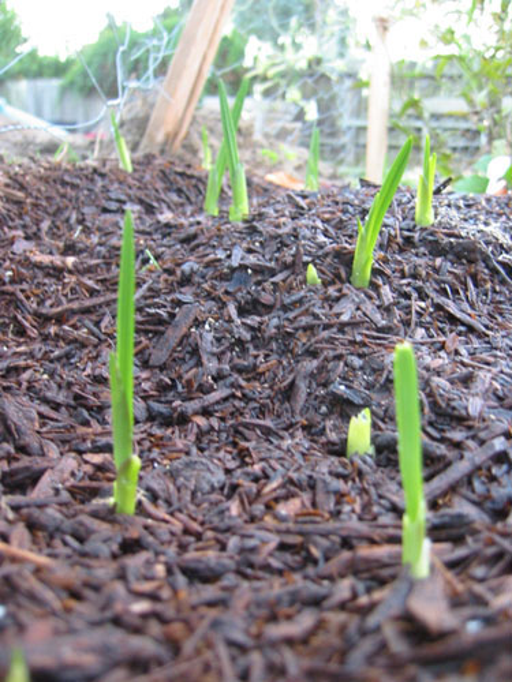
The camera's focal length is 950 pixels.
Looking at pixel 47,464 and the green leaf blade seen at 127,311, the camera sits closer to the green leaf blade seen at 127,311.
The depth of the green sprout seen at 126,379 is 392 mm.
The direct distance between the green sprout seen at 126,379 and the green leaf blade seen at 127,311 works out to 29 mm.
